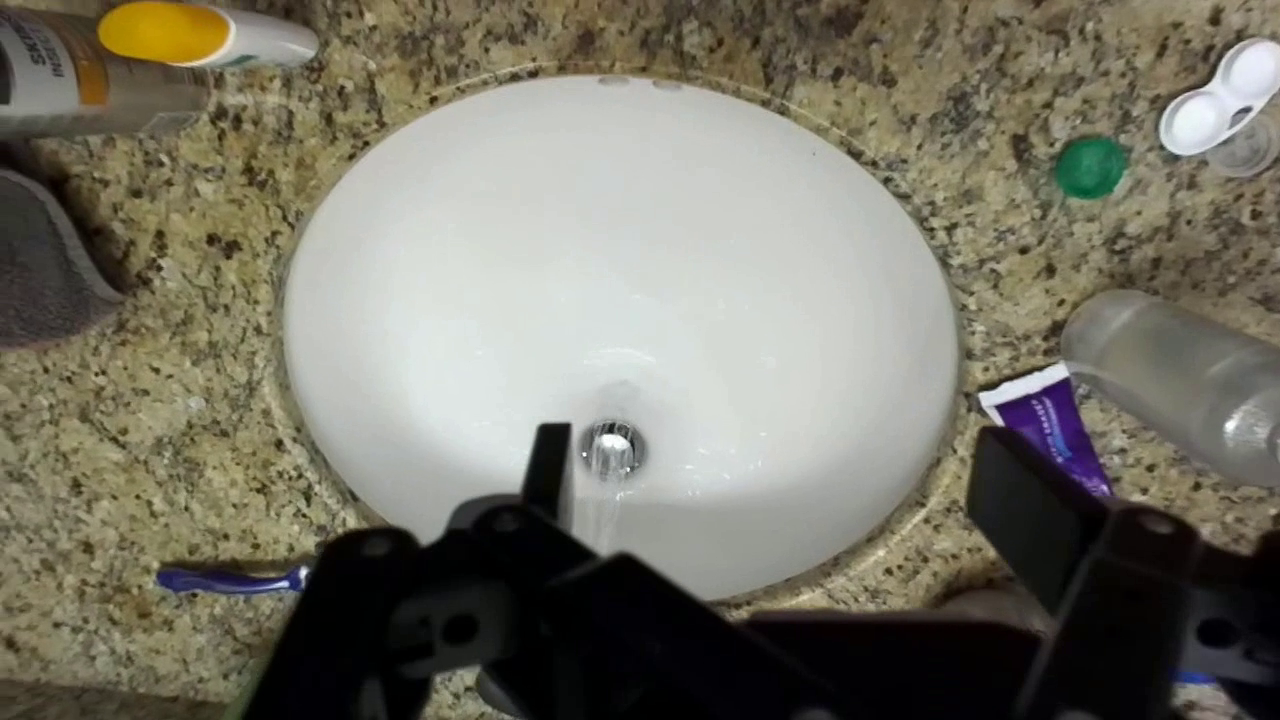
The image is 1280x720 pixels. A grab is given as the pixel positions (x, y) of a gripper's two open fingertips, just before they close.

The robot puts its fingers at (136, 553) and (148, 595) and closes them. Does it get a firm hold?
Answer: No

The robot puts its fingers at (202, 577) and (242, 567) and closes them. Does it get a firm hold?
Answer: No

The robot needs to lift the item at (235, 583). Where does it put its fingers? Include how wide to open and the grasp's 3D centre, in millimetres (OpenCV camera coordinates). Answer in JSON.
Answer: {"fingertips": [[223, 536], [243, 608]], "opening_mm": 56, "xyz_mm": [-270, 139, 487]}

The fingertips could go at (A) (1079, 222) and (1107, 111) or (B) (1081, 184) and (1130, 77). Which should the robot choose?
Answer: A

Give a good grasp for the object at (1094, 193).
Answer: [[1067, 219], [1111, 114]]

